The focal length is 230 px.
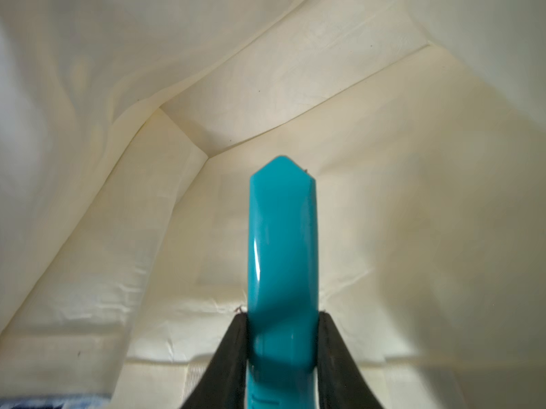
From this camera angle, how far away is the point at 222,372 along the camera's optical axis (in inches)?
2.58

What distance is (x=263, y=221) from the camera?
83mm

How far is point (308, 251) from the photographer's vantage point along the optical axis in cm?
8.2

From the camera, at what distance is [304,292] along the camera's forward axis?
0.264 feet

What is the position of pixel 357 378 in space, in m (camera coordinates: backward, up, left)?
(-0.063, -0.044, -0.023)

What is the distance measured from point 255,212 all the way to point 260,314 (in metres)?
0.033

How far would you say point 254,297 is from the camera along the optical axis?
83 mm

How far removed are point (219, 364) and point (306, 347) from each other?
0.094 ft

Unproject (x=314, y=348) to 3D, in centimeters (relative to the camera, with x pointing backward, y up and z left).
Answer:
(-8.0, -4.6, -1.5)

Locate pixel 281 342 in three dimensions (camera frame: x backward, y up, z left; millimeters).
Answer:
(-79, -44, -3)

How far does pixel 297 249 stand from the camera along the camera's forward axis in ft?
0.267

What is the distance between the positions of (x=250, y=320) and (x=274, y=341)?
10 mm

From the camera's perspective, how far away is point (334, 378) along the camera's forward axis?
6.4 centimetres

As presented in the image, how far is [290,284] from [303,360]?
0.077ft

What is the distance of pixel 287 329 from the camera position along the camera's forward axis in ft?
0.260

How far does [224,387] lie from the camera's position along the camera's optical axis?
0.061 m
